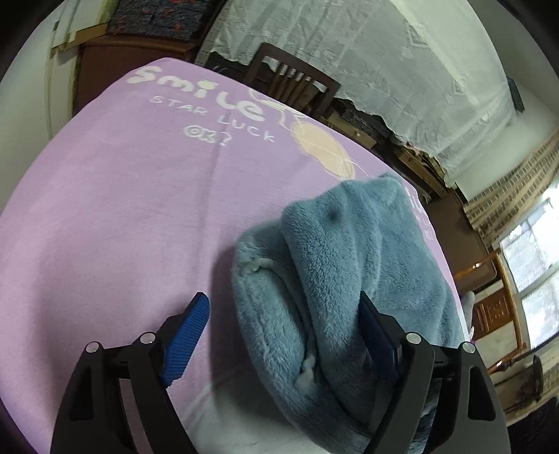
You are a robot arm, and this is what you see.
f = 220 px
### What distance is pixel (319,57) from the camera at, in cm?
62.8 centimetres

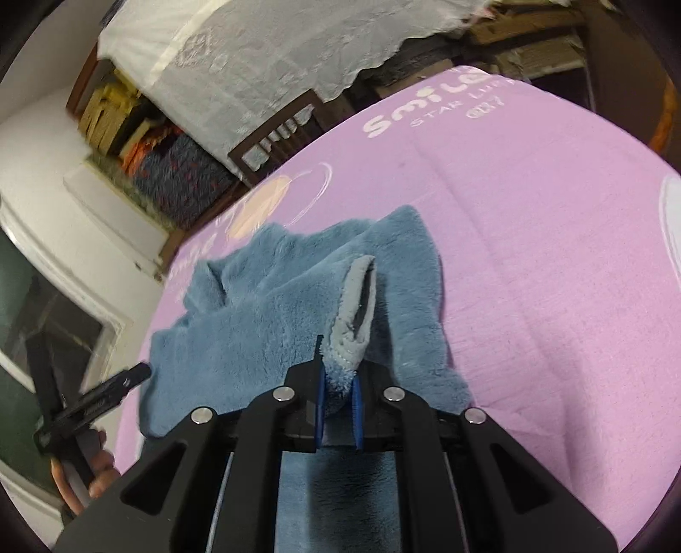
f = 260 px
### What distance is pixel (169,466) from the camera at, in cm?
4.5 centimetres

